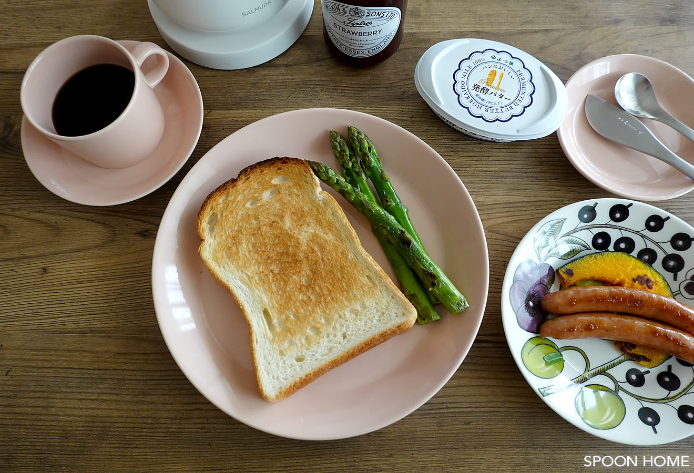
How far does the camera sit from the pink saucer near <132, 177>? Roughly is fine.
~15 inches
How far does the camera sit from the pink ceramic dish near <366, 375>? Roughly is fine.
~14 inches
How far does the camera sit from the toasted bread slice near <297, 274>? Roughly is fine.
~14 inches
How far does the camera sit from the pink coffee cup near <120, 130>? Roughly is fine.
~13 inches
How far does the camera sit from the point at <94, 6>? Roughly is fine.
~17 inches
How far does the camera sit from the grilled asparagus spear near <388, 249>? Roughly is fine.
~15 inches
